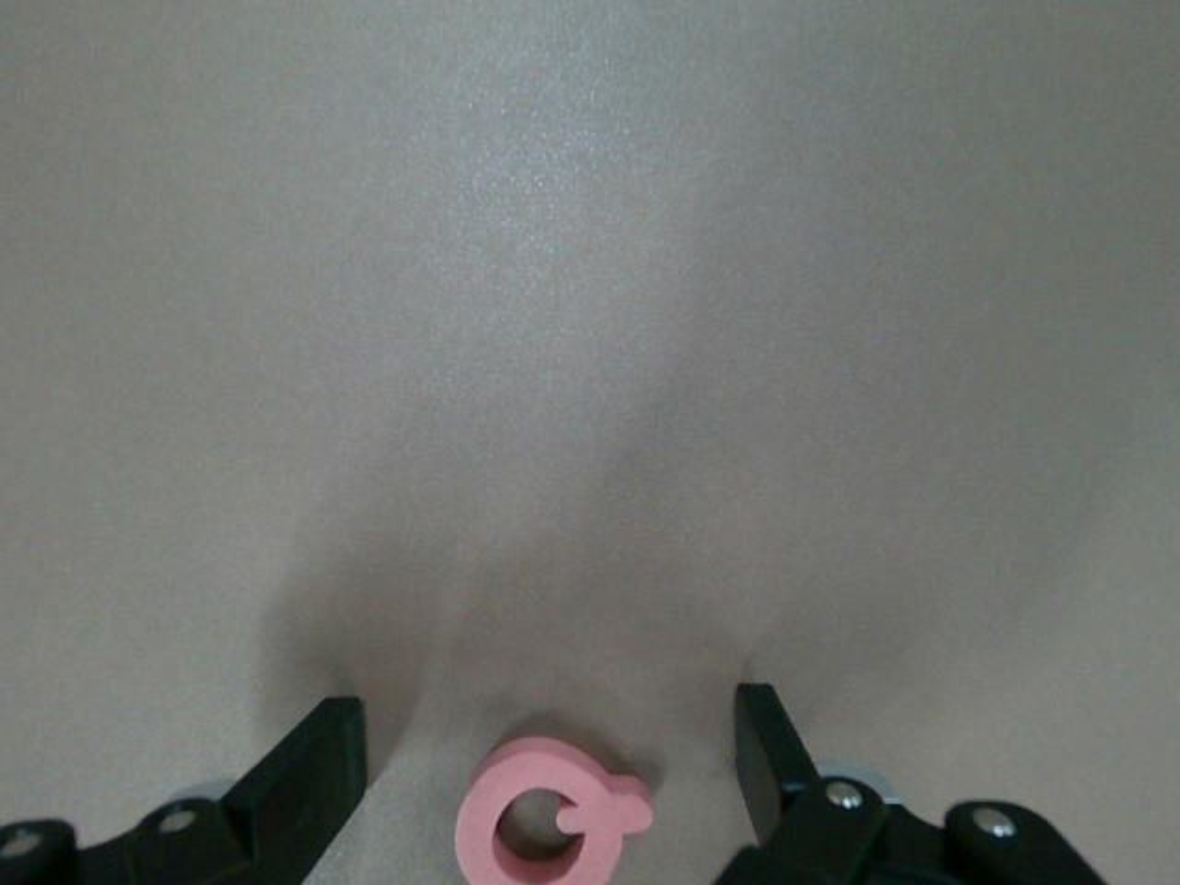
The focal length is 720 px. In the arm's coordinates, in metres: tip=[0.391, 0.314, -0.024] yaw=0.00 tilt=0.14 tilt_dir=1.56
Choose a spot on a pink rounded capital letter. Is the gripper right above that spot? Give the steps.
Pink rounded capital letter: pixel (603, 810)
Going straight down, the gripper lands at: (547, 705)
Offset right in the picture ≈ 0.012 m
Offset up in the picture ≈ -0.012 m
Picture right, in the arm's axes = (cos(yaw), sin(yaw)) = (cos(0.00), sin(0.00)) = (1.000, 0.000)
Picture up, in the arm's axes = (-sin(yaw), cos(yaw)) = (0.000, 1.000)
Move = offset right * picture right + offset up * picture up = 0.012 * (1.000, 0.000) + (-0.012) * (0.000, 1.000) = (0.012, -0.012) m
New position = tip + move = (0.391, 0.314) + (0.012, -0.012) = (0.403, 0.302) m
Length of the move = sqrt(0.012^2 + (-0.012)^2) = 0.017 m
Lined up (within 0.02 m)? 0.017 < 0.02, so yes
